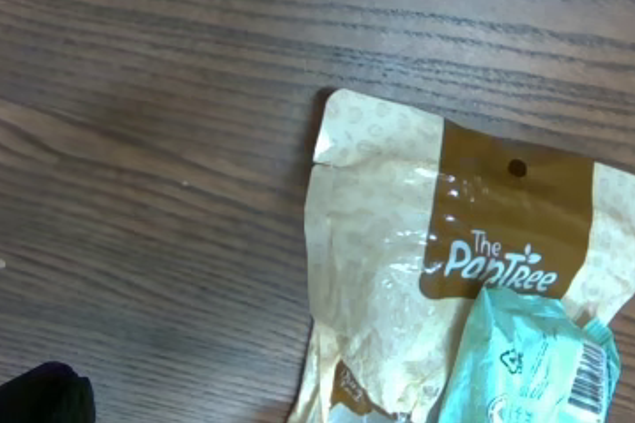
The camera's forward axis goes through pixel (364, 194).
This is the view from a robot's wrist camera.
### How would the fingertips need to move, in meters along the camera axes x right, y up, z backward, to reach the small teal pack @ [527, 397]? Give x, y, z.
(0.058, -0.037, -0.105)

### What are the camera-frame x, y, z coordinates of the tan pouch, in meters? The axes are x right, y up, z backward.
(0.032, -0.005, -0.201)

